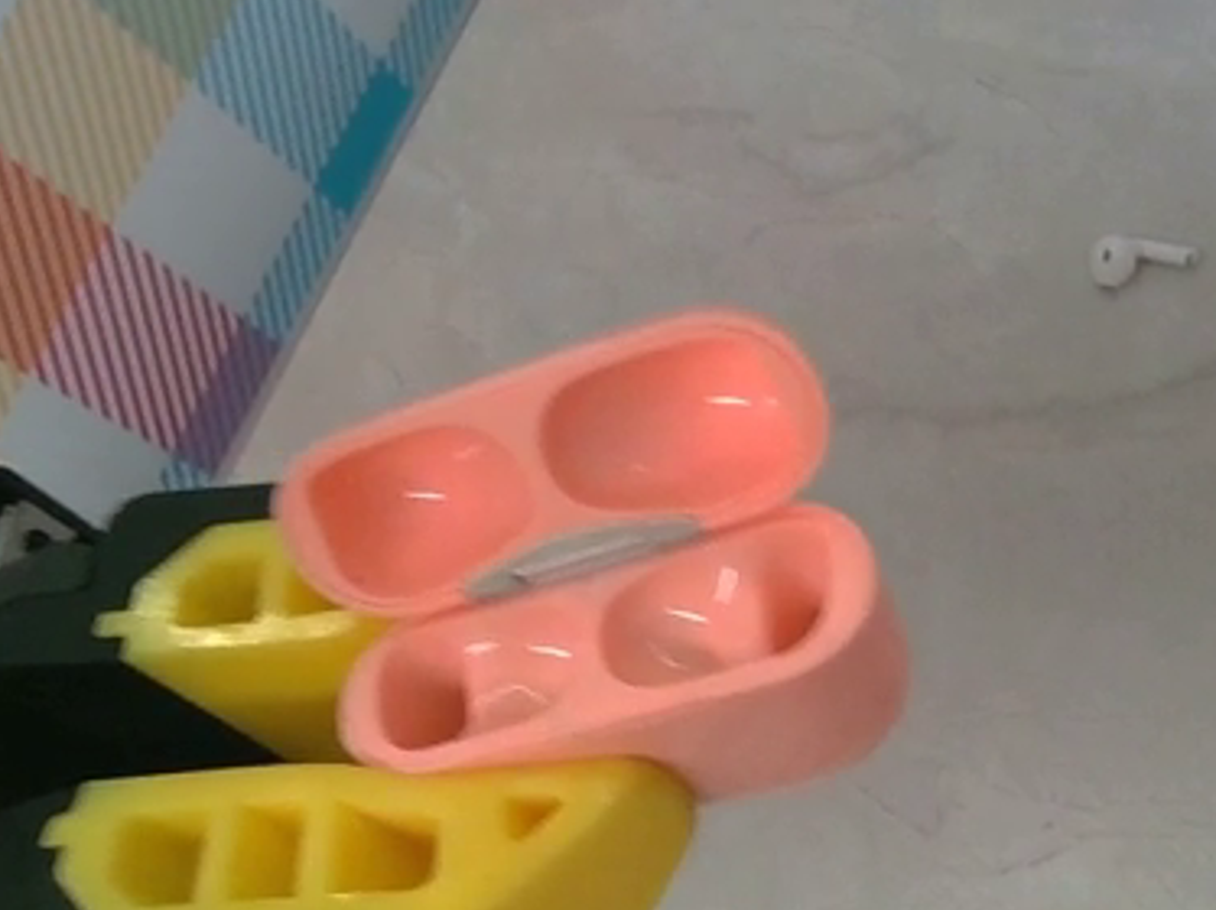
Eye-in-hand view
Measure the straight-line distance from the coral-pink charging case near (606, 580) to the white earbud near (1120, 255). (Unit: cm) approximately 34.2 cm
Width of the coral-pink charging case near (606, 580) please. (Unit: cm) approximately 5.6 cm
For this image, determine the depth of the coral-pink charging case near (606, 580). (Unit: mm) approximately 136 mm
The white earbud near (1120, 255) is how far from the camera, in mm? approximately 422 mm
